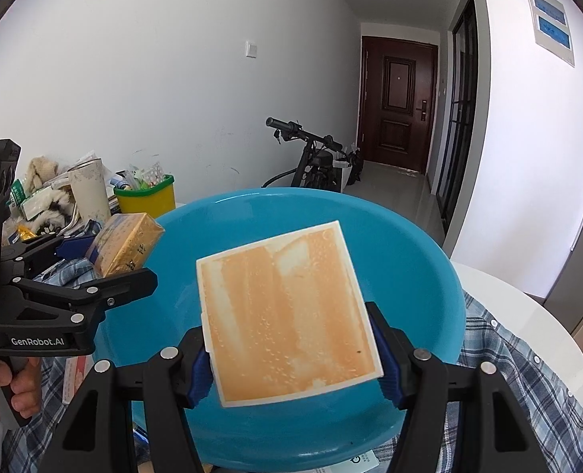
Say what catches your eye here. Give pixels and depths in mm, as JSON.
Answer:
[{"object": "basin", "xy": [394, 230], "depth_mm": 271}, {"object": "cigarette pack", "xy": [127, 242], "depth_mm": 129}]

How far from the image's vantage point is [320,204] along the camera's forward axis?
0.34m

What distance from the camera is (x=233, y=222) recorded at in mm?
349

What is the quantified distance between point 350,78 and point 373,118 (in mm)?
916

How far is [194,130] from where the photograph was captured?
3.032ft

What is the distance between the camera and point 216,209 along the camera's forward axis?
337mm

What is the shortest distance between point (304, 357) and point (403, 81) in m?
4.16

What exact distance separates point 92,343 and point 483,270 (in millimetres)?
1781

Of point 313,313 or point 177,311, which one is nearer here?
point 313,313

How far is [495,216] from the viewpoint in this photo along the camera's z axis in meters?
1.06

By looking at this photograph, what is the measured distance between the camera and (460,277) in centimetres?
33.8

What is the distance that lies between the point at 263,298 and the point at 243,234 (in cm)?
27.7

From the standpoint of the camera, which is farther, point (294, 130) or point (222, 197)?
point (294, 130)

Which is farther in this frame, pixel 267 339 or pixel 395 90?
pixel 395 90

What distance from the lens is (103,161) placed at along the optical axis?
23.15 inches

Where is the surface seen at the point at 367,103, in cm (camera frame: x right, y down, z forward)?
(121.9, -215.4, 342.2)

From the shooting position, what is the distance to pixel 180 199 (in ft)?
3.17

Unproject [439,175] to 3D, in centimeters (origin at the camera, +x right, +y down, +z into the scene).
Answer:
(190.1, -80.4, 268.9)
